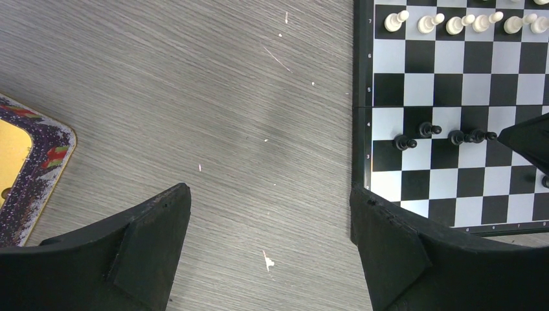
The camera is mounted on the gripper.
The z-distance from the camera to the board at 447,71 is 28 centimeters.
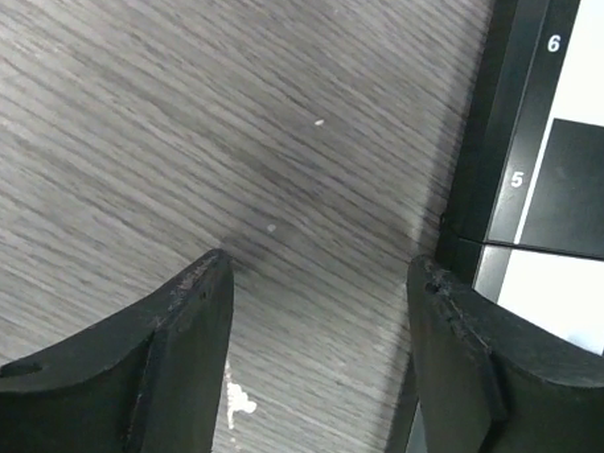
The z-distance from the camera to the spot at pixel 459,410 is 9 centimeters.
